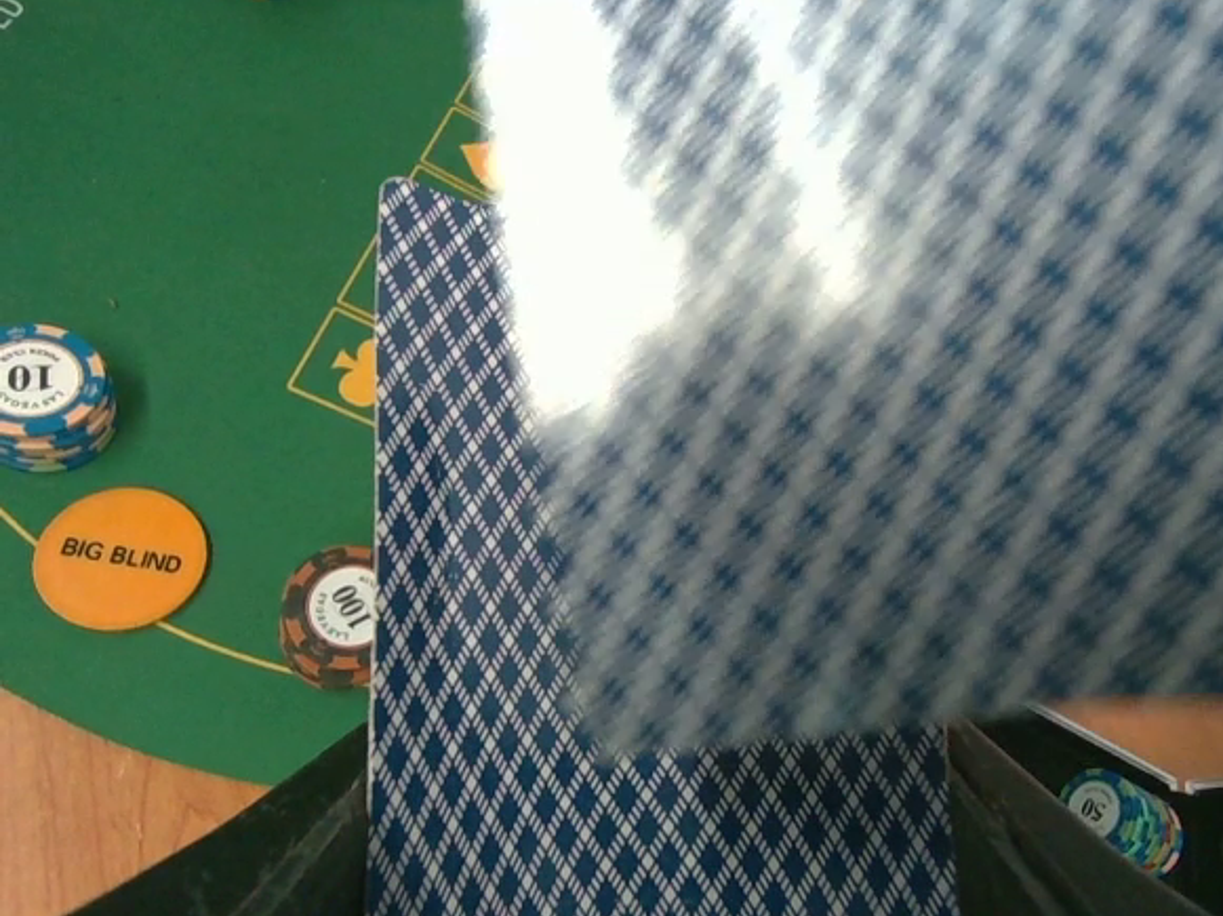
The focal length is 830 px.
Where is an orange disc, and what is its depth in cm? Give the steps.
Position in the image: (118, 561)
Edge pixels: (121, 489), (121, 628)
Size in pixels = 628 - 489 = 139 px
Physical size ≈ 4.8 cm
Depth = focal length × physical size / size in pixels = 830 × 4.8 / 139 = 28.7 cm
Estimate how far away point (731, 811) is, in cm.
6.7
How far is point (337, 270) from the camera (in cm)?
35.2
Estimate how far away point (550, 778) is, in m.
0.069
